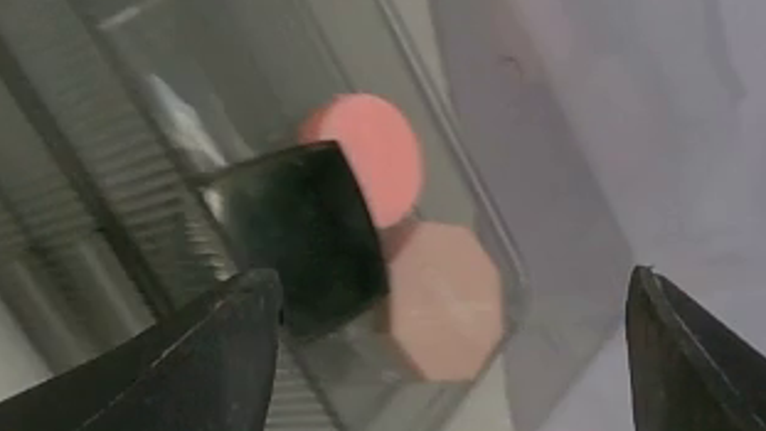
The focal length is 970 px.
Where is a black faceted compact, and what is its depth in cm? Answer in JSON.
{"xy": [301, 230], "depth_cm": 34.5}
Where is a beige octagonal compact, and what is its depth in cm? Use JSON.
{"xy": [447, 299], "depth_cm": 38.9}
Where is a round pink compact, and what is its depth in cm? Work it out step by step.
Position in the image: (368, 151)
Edge pixels: (331, 101), (418, 202)
Apparent size = √((418 - 331)² + (202 - 101)²) = 133 px
Actual size ≈ 5.5 cm
Depth = focal length × actual size / apparent size = 970 × 5.5 / 133 = 40.1 cm
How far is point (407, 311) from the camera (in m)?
0.373
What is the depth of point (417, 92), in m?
0.450
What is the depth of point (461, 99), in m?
0.446
